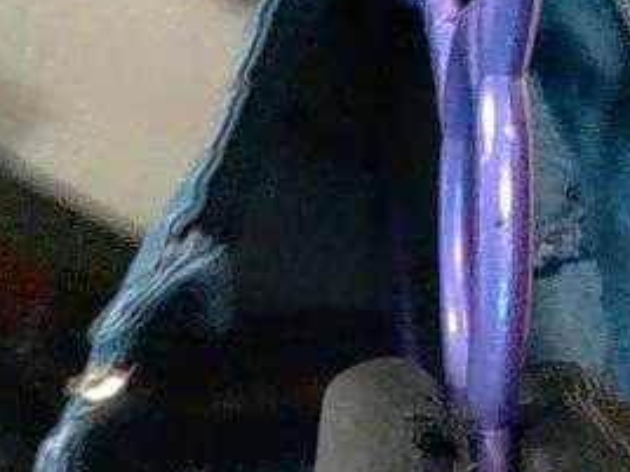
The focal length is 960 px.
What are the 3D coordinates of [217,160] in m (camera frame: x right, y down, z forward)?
(-0.016, -0.013, 0.167)

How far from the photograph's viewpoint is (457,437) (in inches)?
2.97

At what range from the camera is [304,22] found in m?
0.176

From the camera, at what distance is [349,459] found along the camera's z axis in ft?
0.234

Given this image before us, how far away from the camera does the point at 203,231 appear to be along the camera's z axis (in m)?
0.161

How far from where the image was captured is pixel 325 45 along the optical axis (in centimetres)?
18.0

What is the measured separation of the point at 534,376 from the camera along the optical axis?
8.3 centimetres

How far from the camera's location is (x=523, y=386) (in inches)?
3.19

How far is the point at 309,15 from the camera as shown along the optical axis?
0.578 ft

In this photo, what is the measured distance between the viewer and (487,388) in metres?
0.080

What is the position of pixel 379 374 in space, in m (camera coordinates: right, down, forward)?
(0.006, 0.012, 0.081)

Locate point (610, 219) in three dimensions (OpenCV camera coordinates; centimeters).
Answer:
(5.7, -0.3, 18.0)
